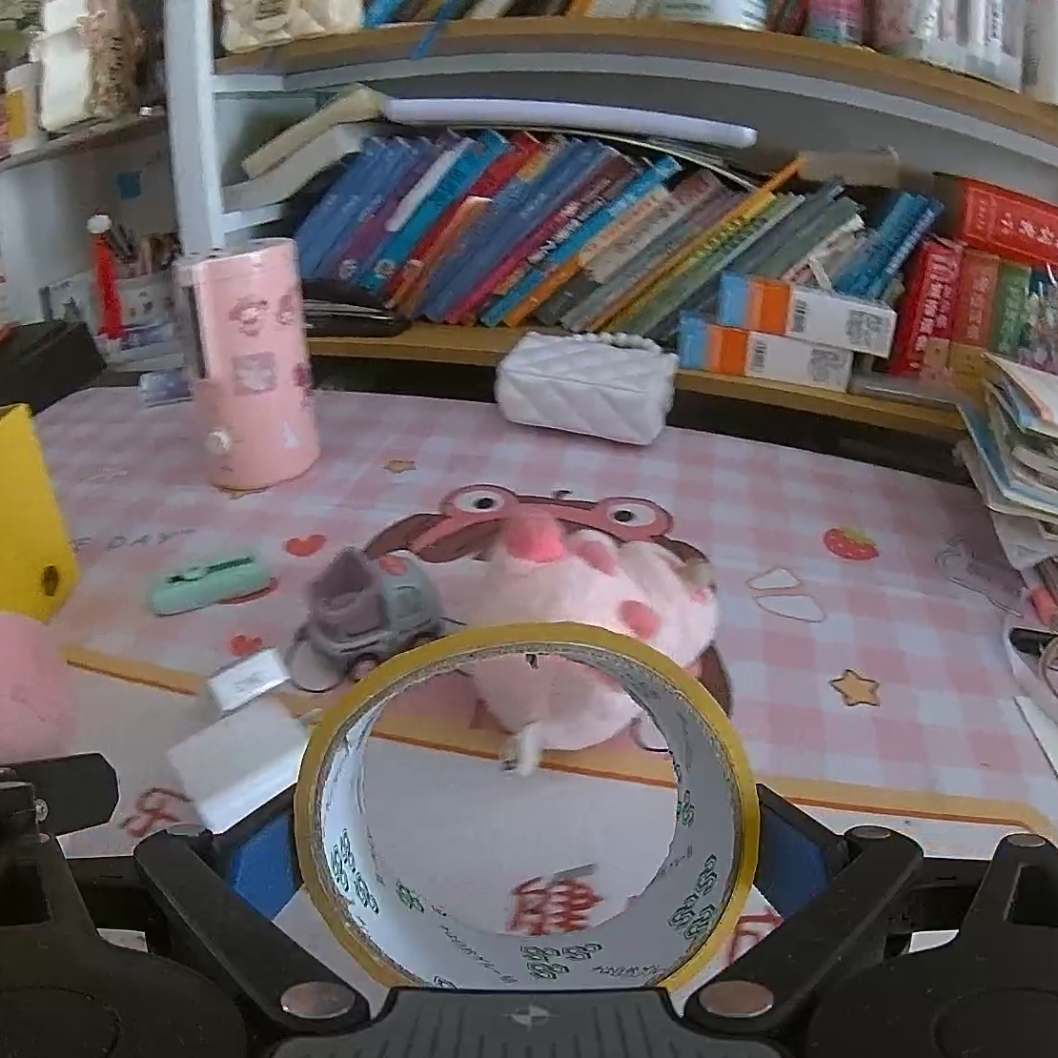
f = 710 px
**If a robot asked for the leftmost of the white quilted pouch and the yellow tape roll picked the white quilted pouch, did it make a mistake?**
Yes.

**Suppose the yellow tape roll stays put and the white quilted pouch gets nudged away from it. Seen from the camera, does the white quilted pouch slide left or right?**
Right.

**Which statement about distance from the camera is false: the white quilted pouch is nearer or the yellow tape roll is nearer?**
The white quilted pouch is nearer.

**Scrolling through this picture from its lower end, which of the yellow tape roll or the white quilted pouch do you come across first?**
The yellow tape roll.

